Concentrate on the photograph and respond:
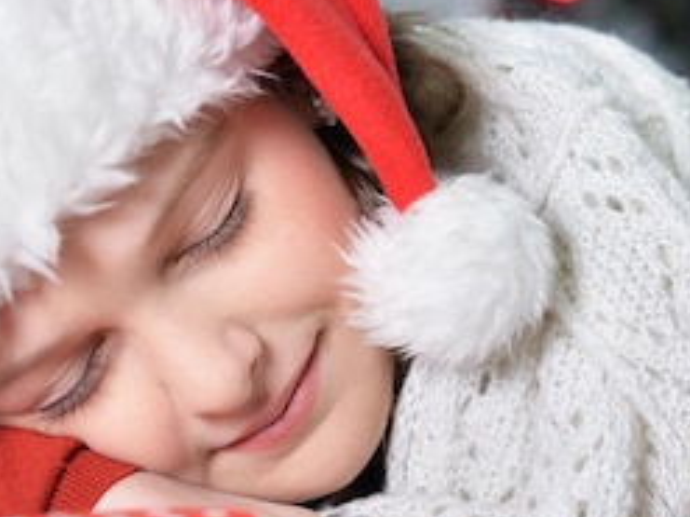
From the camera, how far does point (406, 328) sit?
3.40 feet

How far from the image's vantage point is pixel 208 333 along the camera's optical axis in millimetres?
1009

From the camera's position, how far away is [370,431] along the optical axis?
43.4 inches

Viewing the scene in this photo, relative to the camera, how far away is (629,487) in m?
1.05

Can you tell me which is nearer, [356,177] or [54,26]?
[54,26]

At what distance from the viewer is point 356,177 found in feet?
3.79

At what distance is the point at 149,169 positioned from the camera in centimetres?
101

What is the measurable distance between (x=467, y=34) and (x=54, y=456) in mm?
351

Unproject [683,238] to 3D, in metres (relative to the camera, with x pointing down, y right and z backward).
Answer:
(-0.01, 0.16, -1.12)

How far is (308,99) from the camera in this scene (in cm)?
113

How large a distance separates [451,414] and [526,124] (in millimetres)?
170

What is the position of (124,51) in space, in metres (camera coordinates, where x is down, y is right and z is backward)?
(-0.09, -0.09, -0.98)

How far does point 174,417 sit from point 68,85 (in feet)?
0.53

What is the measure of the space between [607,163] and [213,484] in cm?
25

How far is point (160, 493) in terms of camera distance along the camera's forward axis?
1.01 metres

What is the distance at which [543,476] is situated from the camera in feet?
3.52

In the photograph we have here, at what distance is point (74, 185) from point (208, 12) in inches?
4.2

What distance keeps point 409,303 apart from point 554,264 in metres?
0.10

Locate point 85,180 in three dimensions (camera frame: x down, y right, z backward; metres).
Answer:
(-0.03, -0.11, -0.96)
